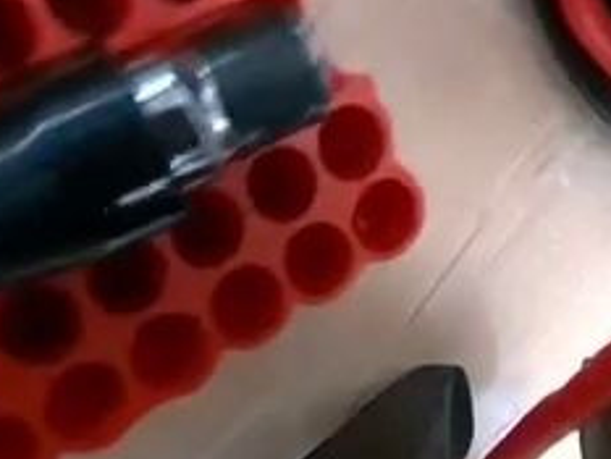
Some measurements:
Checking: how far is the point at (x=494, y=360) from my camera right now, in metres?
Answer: 0.102
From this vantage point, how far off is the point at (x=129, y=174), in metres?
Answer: 0.057
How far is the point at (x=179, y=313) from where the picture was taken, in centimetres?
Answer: 6.4
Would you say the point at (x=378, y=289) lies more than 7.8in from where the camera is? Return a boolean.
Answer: False
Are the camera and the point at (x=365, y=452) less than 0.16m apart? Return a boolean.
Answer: True
